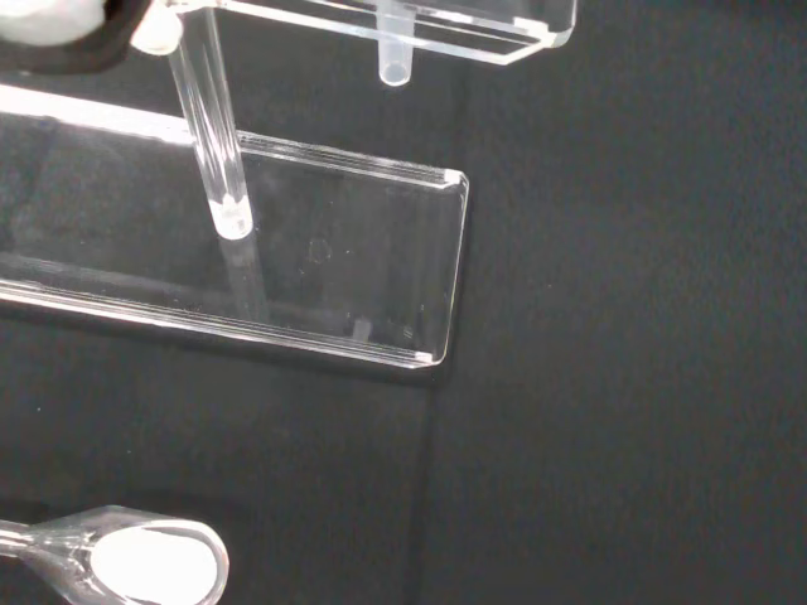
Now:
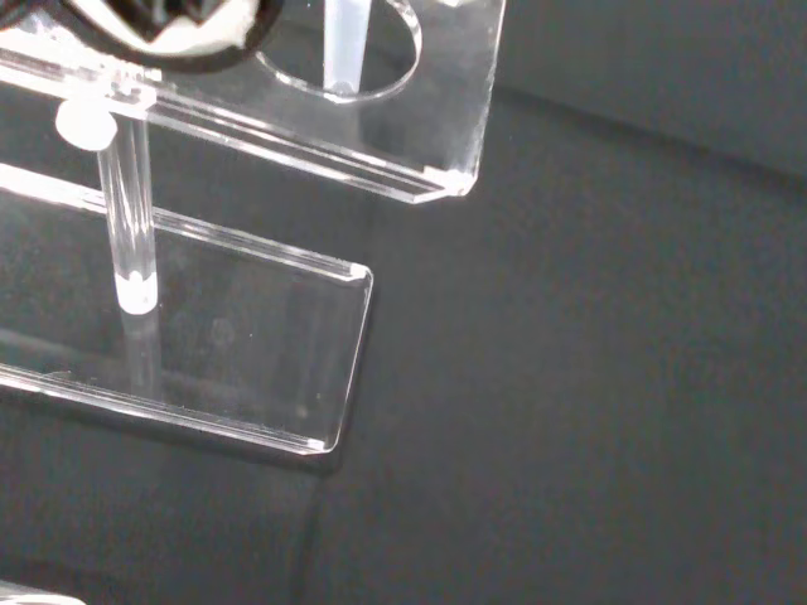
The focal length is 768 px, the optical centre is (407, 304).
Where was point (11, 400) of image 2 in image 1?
[125, 333]
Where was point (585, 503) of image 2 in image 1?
[717, 402]
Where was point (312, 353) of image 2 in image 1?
[411, 266]
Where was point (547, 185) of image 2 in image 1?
[654, 65]
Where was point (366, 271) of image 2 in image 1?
[460, 176]
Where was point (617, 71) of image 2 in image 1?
out of view
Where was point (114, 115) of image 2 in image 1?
[180, 16]
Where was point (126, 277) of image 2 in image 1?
[219, 202]
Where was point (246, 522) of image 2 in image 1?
[361, 438]
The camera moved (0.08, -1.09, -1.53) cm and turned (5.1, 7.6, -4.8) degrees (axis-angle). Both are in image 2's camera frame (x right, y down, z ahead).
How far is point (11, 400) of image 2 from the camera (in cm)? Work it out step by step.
Match in image 1: (125, 333)
Lens distortion: small
Without the rotation = (125, 333) rotated by (-5.1, -7.6, 4.8) degrees = (-4, 376)
Shift in y = 376 - 400 = -24 px
Pixels from centre = 376 - 304 = 72 px
Depth = (focal length * move down - pixels from centre * move ahead) / shift = (768 * (-1.09) - 72 * (-1.53)) / (-24) = (-837.12 - (-110.16)) / (-24) = -726.96 / (-24) = 30.3 cm
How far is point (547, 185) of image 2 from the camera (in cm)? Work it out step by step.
Match in image 1: (654, 65)
Lens distortion: small
Without the rotation = (654, 65) rotated by (-5.1, -7.6, 4.8) degrees = (557, 161)
Shift in y = 161 - 185 = -24 px
Pixels from centre = 161 - 304 = -143 px
Depth = (focal length * move down - pixels from centre * move ahead) / shift = (768 * (-1.09) - (-143) * (-1.53)) / (-24) = (-837.12 - 218.79) / (-24) = -1055.91 / (-24) = 44.0 cm
